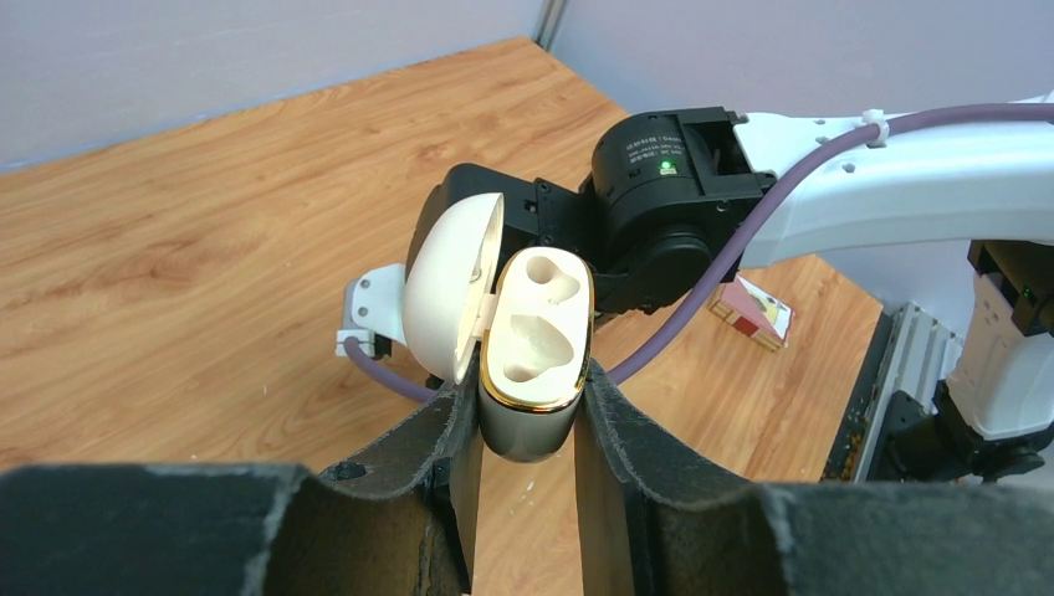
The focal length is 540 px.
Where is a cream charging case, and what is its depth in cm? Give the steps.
Location: (528, 319)
Edges: (416, 257), (581, 390)
Size in pixels = sqrt((581 - 416)**2 + (390 - 257)**2) = 212 px
True size ~ 4.2 cm
Depth = focal length * true size / size in pixels = 540 * 4.2 / 212 = 10.7 cm
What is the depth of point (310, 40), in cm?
59.4
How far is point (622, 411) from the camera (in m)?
0.104
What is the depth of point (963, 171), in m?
0.237
